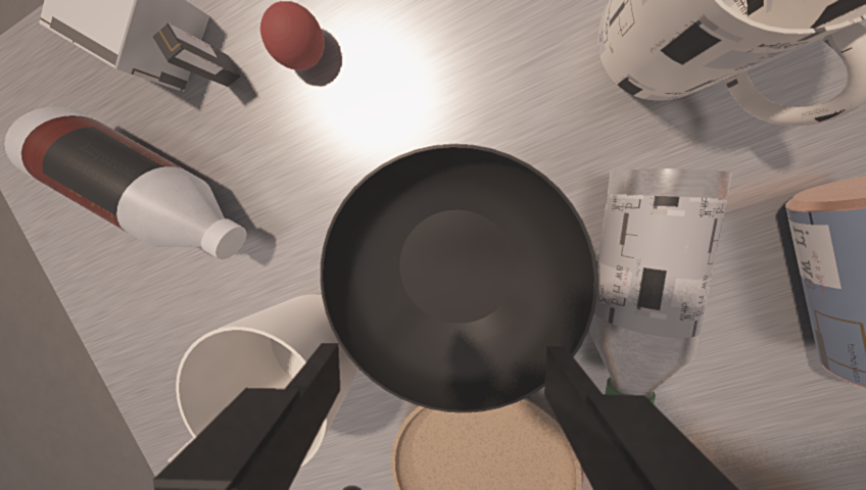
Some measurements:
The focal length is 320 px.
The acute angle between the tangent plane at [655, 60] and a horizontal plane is 89 degrees.
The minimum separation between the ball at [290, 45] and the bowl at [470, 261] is 4.0 inches.
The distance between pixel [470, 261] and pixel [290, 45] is 7.9 inches.
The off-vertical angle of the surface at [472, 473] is 90 degrees.
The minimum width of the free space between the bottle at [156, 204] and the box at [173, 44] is 2.9 inches.
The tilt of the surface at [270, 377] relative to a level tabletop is 84 degrees.
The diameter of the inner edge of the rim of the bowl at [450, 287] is 6.9 inches.
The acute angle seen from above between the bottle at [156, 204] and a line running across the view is 28 degrees.
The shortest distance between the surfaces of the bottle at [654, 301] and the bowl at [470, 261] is 0.5 inches.
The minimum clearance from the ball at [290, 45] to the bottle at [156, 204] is 4.4 inches.
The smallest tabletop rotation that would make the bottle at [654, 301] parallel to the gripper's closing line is 87 degrees.
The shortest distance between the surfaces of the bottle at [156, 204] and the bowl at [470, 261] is 3.4 inches.
